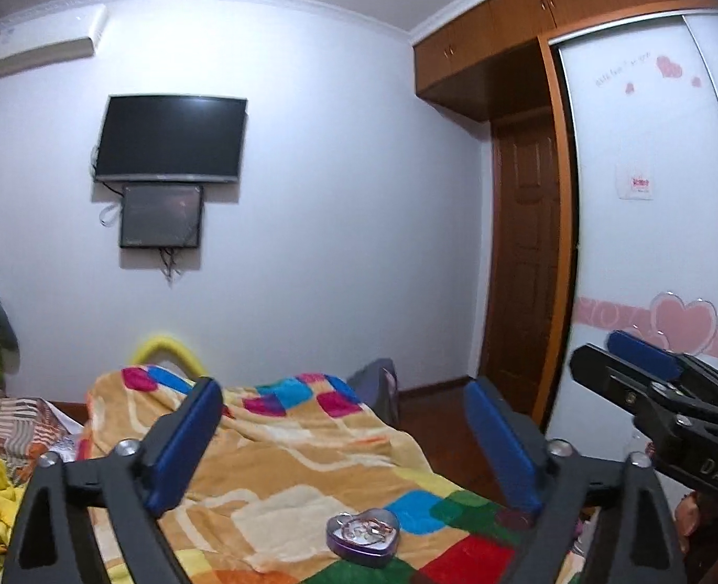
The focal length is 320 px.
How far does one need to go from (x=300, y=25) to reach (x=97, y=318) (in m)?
1.957

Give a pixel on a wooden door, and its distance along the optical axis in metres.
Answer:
[527,269], 1.896 metres

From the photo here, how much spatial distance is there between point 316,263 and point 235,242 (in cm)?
43.6

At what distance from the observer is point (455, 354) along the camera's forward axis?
2.267 meters

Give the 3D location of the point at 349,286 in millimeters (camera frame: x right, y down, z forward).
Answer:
(-53, -29, 1774)

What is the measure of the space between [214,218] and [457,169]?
1607 mm

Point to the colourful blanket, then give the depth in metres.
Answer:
[291, 469], 0.490 metres

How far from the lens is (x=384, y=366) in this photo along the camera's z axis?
1.690 meters

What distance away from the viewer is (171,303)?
1.338 metres

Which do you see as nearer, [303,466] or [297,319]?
[303,466]

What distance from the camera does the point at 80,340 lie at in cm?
111.3

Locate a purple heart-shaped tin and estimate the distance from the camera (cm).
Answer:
(363, 537), 34.4 cm

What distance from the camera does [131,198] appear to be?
111.9 cm

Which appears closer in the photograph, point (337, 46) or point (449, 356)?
point (337, 46)

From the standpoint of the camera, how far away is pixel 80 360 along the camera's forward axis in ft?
3.663

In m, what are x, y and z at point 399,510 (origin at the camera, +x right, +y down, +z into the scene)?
(0.067, 0.342, 0.420)

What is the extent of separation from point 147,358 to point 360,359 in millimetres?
1183

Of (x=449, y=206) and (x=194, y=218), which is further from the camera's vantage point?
(x=449, y=206)

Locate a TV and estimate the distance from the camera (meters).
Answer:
(171, 138), 1.162 meters

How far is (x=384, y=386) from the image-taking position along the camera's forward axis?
1.632 meters

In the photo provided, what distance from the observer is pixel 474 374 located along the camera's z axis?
231.8cm
